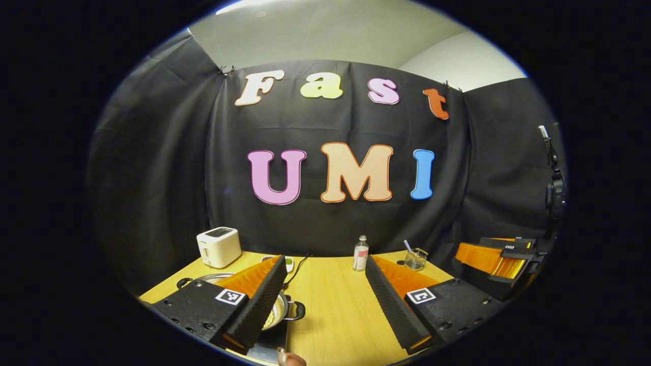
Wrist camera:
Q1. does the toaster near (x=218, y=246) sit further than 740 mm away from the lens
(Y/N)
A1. N.

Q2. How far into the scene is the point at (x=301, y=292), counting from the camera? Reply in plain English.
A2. Around 446 mm.

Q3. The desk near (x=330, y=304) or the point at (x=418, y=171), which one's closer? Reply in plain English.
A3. It's the desk near (x=330, y=304).

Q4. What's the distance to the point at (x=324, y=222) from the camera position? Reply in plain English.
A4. Looks like 757 mm.

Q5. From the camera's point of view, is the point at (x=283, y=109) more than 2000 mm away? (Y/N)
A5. N.

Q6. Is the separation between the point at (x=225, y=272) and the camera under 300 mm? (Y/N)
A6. N.

